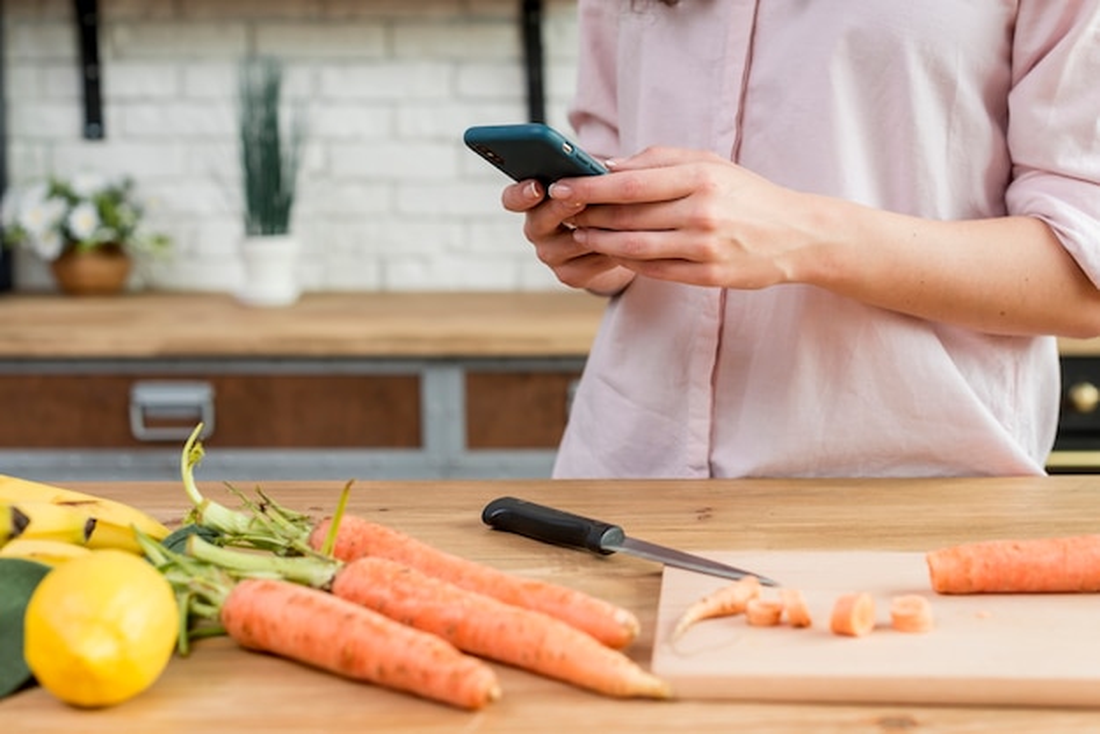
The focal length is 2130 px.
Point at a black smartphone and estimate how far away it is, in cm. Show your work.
Location: (531, 151)
Opposite edges: (463, 136), (607, 169)
Apparent size = sqrt((607 - 463)^2 + (169 - 136)^2) = 148 px
True size ≈ 8.3 cm
Depth = focal length * true size / apparent size = 2130 * 8.3 / 148 = 119.5 cm
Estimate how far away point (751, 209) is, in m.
1.227
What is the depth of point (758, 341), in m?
1.374
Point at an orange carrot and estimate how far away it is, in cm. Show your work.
Location: (494, 627)
Opposite edges: (340, 571), (670, 694)
Apparent size = sqrt((670 - 340)^2 + (694 - 571)^2) = 352 px
True size ≈ 16.9 cm
Depth = focal length * true size / apparent size = 2130 * 16.9 / 352 = 102.3 cm
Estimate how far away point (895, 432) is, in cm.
134.9
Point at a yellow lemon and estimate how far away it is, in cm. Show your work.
Location: (101, 629)
Opposite edges: (44, 687), (155, 569)
Apparent size = sqrt((155 - 44)^2 + (687 - 569)^2) = 162 px
True size ≈ 7.3 cm
Depth = focal length * true size / apparent size = 2130 * 7.3 / 162 = 96.0 cm
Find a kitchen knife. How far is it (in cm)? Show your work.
Location: (594, 536)
Opposite edges: (485, 508), (774, 582)
Apparent size = sqrt((774 - 485)^2 + (582 - 508)^2) = 298 px
True size ≈ 16.5 cm
Depth = focal length * true size / apparent size = 2130 * 16.5 / 298 = 117.9 cm
